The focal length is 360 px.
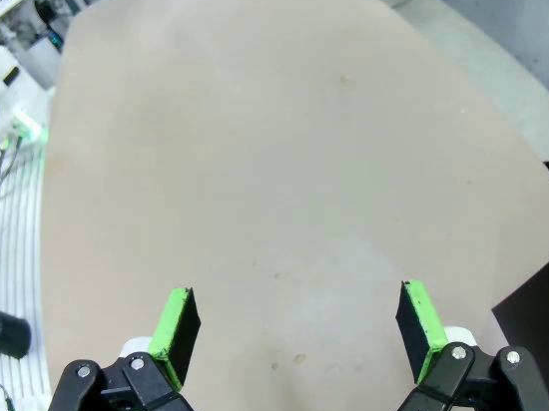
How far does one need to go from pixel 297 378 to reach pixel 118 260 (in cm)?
23.6

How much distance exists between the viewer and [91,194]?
447mm

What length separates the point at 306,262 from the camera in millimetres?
334

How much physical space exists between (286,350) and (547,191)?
0.31 metres

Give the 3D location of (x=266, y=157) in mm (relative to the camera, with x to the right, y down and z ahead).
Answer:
(-9, -54, 403)

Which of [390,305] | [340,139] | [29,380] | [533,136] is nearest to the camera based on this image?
[390,305]

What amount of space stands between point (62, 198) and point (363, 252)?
410 millimetres

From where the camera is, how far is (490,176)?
0.33 meters

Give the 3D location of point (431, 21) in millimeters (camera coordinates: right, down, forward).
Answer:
(902, -1054, 1767)

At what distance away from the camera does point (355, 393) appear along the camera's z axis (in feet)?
0.88

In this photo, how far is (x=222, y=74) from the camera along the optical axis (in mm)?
495

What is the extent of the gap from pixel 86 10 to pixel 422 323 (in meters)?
1.05

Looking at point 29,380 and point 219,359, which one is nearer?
point 219,359

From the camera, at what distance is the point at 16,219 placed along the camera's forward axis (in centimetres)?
68.0

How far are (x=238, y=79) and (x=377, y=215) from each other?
276 mm

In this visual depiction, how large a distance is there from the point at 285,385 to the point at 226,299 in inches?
3.89

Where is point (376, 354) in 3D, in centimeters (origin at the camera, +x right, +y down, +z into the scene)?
(8.6, 12.6, 28.1)

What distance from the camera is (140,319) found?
34.4cm

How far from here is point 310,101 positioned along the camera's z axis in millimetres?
429

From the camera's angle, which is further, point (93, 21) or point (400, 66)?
point (93, 21)

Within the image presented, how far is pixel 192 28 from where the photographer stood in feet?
1.92

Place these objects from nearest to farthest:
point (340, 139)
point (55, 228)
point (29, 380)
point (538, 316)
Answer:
point (538, 316)
point (340, 139)
point (55, 228)
point (29, 380)

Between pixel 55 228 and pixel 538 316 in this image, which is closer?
pixel 538 316
